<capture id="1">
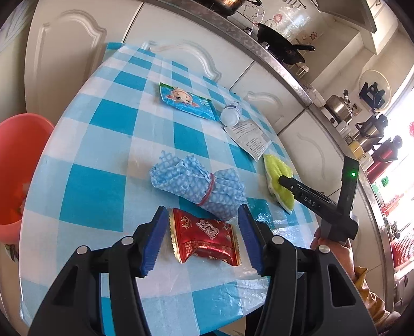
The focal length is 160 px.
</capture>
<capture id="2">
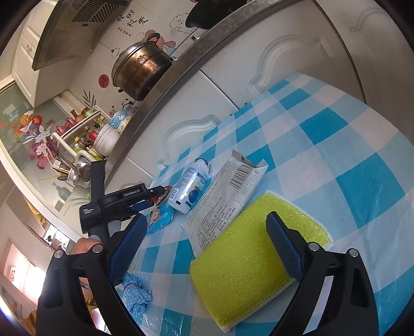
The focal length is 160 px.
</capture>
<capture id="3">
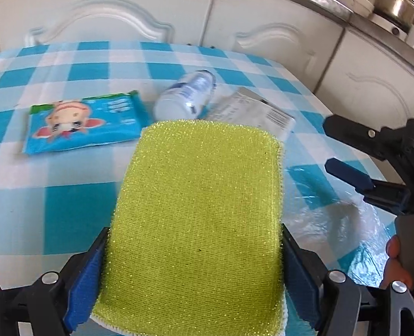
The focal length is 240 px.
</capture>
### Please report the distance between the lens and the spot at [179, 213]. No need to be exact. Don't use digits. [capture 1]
fifteen centimetres

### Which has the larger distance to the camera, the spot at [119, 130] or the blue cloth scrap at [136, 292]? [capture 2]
the spot at [119, 130]

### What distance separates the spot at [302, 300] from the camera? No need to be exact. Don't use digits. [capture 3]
seven centimetres

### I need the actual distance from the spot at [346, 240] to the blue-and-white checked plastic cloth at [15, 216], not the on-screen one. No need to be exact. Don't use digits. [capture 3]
twenty-nine centimetres

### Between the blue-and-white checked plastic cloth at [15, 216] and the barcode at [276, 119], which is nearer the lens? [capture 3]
the blue-and-white checked plastic cloth

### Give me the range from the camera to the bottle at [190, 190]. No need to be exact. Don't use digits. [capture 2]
twenty-five centimetres

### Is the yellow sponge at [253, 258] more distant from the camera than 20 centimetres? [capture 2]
nope

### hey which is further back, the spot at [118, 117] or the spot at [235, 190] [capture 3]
the spot at [118, 117]

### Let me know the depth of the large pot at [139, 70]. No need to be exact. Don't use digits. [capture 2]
forty-eight centimetres

